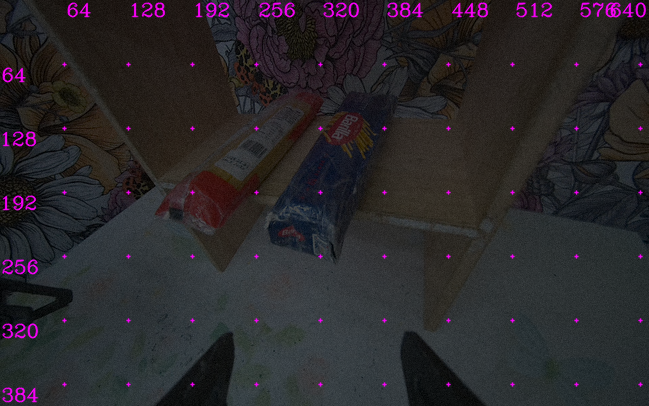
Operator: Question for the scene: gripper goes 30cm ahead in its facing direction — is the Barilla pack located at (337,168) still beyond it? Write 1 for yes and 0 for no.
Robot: 0
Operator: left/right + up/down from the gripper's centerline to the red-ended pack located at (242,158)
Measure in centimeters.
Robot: For a straight-on approach to the red-ended pack located at (242,158), shift the end effector 8.1cm left and 2.7cm up.
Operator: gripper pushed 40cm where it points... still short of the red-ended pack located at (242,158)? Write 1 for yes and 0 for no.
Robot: 0
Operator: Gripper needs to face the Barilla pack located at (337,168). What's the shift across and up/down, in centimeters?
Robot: The gripper is lined up with the Barilla pack located at (337,168) once it moves 1.8cm right and 3.4cm up.
